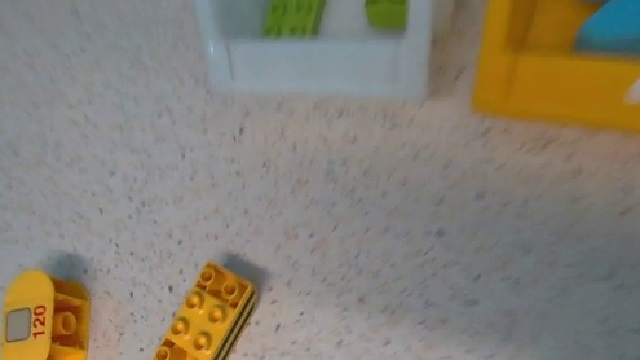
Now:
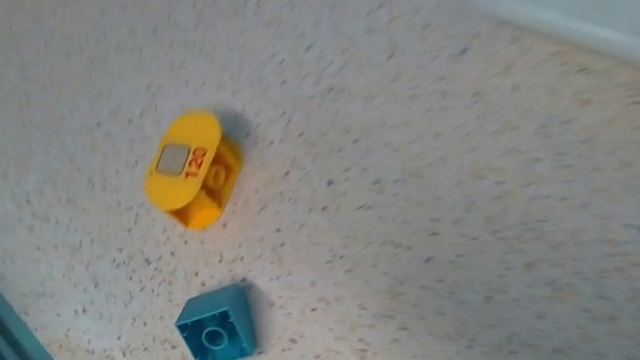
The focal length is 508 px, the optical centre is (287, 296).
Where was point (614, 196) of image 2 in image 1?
[406, 211]
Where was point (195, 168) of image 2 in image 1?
[41, 327]
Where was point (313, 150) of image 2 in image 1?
[147, 264]
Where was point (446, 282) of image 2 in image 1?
[300, 342]
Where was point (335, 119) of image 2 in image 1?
[156, 229]
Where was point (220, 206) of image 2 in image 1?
[83, 347]
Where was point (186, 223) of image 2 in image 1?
out of view
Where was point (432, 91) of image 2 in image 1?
[228, 174]
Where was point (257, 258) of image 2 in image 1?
out of view
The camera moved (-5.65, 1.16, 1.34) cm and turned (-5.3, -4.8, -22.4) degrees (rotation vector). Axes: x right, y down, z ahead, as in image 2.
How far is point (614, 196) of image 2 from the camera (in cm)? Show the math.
In image 1: (406, 211)
Lens distortion: small
Corrected for the turn = (406, 211) rotated by (5.3, 4.8, 22.4) degrees = (487, 223)
Disparity in x = 487 - 614 = -127 px
Pixels from centre = 487 - 287 = 200 px
Depth = (focal length * move right - pixels from centre * move ahead) / disparity = (508 * (-5.65) - 200 * 1.34) / (-127) = (-2870.2 - 268) / (-127) = -3138.2 / (-127) = 24.7 cm
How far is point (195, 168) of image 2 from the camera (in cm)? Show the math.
In image 1: (41, 327)
Lens distortion: small
Corrected for the turn = (41, 327) rotated by (5.3, 4.8, 22.4) degrees = (105, 196)
Disparity in x = 105 - 195 = -90 px
Pixels from centre = 105 - 287 = -182 px
Depth = (focal length * move right - pixels from centre * move ahead) / disparity = (508 * (-5.65) - (-182) * 1.34) / (-90) = (-2870.2 - (-243.88)) / (-90) = -2626.32 / (-90) = 29.2 cm
